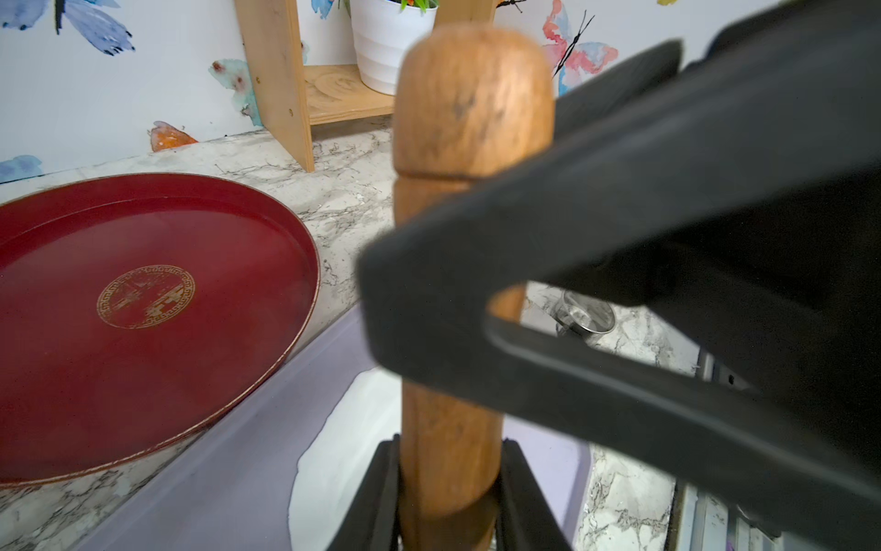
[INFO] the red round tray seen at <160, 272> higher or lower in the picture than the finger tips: higher
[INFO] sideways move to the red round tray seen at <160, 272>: 28 cm to the left
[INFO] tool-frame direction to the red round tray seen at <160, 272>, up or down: down
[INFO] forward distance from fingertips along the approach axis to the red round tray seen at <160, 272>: 21 cm
